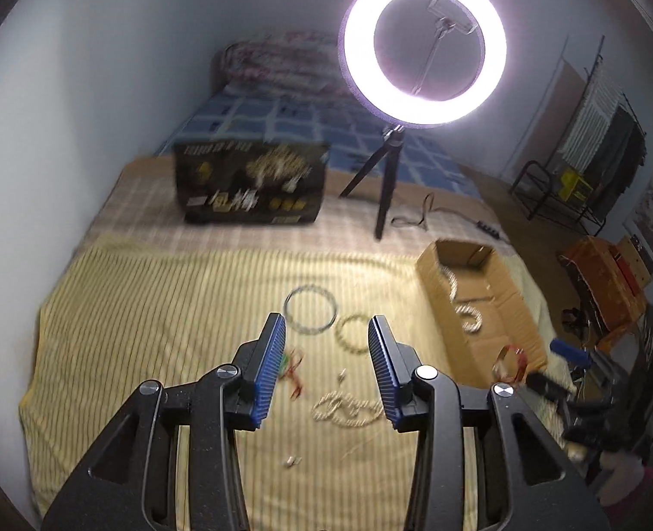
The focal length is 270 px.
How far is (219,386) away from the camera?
0.07 m

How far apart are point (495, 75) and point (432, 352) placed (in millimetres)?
446

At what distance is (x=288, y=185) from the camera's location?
1.312 ft

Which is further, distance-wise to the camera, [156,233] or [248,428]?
[156,233]

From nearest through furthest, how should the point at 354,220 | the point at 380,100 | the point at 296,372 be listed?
the point at 296,372 < the point at 380,100 < the point at 354,220

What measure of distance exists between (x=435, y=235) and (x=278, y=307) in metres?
0.37

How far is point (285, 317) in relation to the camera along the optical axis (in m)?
0.34

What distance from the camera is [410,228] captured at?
52.6cm

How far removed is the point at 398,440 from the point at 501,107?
2.17 m

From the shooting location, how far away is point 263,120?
2.497 feet

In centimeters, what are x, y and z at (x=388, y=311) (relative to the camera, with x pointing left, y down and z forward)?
(-9.0, 6.8, 38.1)

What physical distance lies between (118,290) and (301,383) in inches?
10.99

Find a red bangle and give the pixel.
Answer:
[511,363]

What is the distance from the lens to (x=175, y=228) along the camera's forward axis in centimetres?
38.8

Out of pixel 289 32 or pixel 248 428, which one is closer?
pixel 248 428

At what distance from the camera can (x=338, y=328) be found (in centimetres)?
34.6

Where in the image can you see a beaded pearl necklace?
[346,408]

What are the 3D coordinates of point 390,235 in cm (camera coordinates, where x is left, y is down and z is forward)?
(-12.3, -5.6, 49.7)

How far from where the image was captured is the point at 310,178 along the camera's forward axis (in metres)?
0.40
